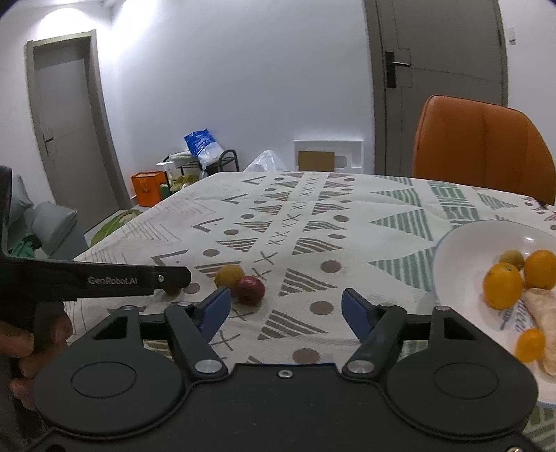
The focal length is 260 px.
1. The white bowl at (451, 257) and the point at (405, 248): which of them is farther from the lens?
point at (405, 248)
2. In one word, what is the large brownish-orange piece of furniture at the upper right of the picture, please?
Chair
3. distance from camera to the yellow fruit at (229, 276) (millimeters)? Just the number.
219
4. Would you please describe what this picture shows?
A black gripper is held over a table with a leaf-patterned cloth, where a few round fruits lie loose and more sit on a white plate to the right.
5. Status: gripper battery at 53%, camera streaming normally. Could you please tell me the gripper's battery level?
The gripper's battery is at 53%.
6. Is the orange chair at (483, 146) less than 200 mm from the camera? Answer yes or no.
No.
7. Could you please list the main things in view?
Fruit, plate, patterned tablecloth, chair, doors, black gripper
